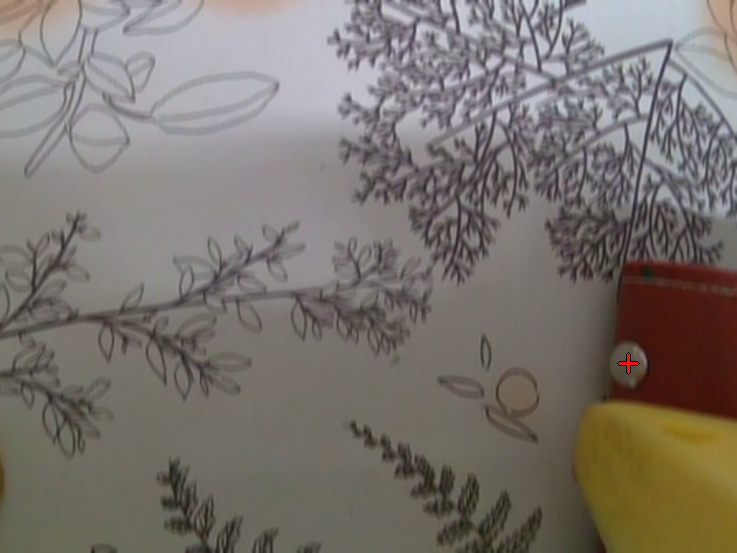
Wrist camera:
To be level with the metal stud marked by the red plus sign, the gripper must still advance 0.7 centimetres.
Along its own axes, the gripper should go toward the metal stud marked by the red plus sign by 4.9 centimetres to the right and 0.6 centimetres up.
